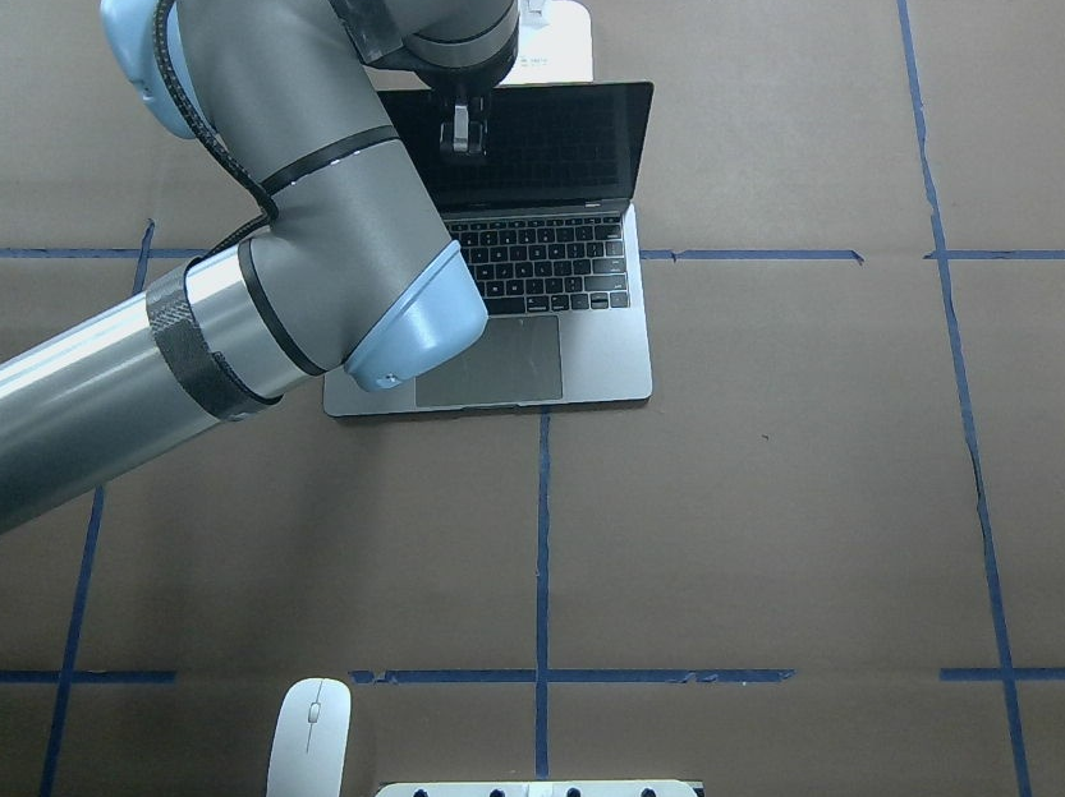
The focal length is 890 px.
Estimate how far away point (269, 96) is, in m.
0.392
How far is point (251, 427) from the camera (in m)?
0.830
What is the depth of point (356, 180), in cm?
40.3
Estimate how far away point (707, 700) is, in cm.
75.3
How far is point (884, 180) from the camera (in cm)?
93.3
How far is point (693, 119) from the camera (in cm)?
95.7
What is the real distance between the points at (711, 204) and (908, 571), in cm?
40.3
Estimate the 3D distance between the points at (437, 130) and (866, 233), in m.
0.453
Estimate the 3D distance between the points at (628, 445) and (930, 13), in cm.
61.9
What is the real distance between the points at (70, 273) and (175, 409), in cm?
57.4
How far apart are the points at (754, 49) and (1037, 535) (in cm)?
57.7
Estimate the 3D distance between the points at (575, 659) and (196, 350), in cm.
47.3
